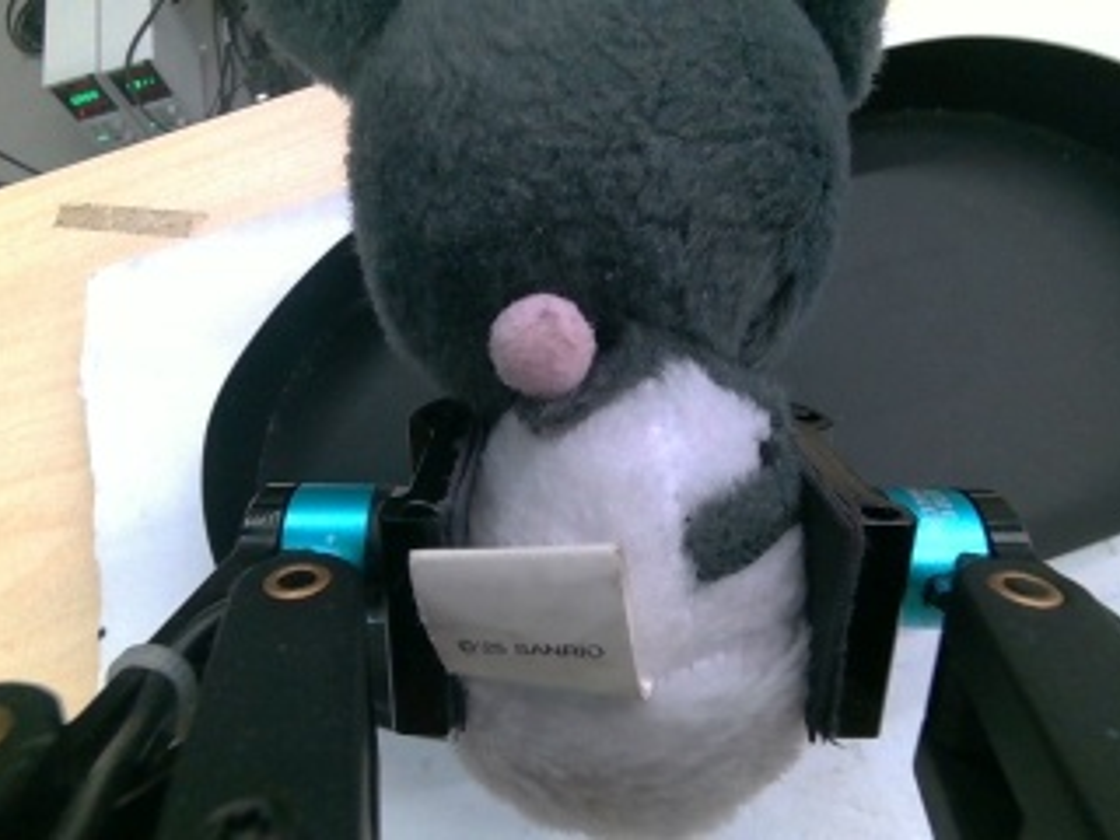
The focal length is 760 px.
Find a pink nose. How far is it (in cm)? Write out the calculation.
Location: (540, 341)
Edges: (491, 346), (593, 346)
Size in the image = 593 - 491 = 102 px
Physical size: about 1.0 cm
Depth = focal length * physical size / size in the image = 760 * 1.0 / 102 = 7.5 cm
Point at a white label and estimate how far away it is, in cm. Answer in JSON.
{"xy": [519, 603], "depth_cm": 7.3}
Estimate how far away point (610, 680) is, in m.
0.074
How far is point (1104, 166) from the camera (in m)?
0.233
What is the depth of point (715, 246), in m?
0.077
